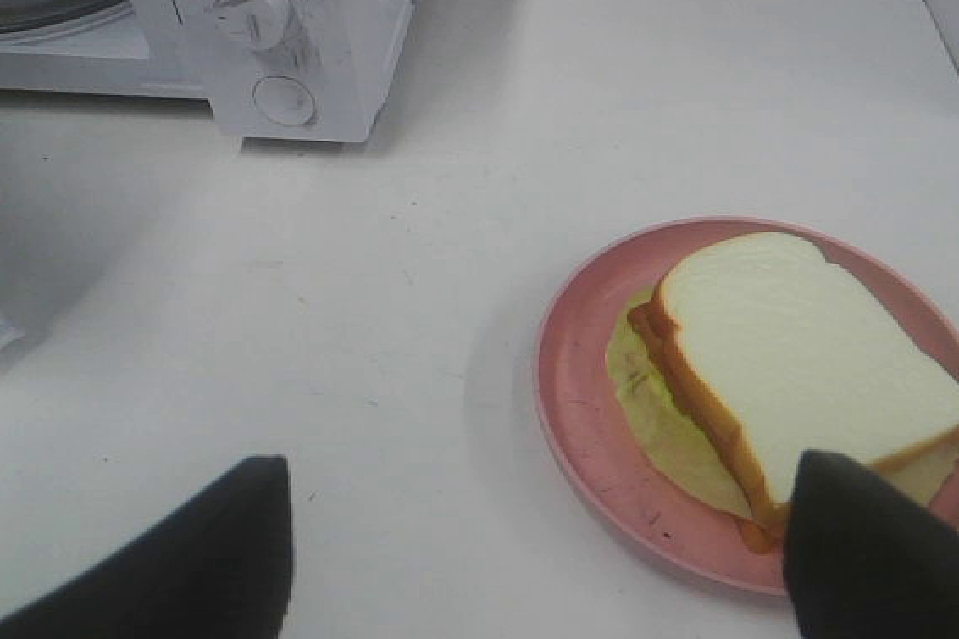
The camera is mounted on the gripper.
<question>How much lateral travel brings the tool tip in line with the sandwich seen at <805, 372>, in mm? Roughly is fine.</question>
<answer>121 millimeters to the right</answer>
<question>Identify whether the pink plate seen at <585, 412> is left or right of the gripper in the image.</question>
<answer>right</answer>
<question>Does the TCP fall short of the sandwich seen at <805, 372> after 100 millimeters along its heading? (yes/no)</question>
<answer>yes</answer>
<question>Along the tool's pointing axis, how far past the tip is the pink plate seen at <585, 412>, in mm? Roughly is fine.</question>
<answer>262 millimeters</answer>
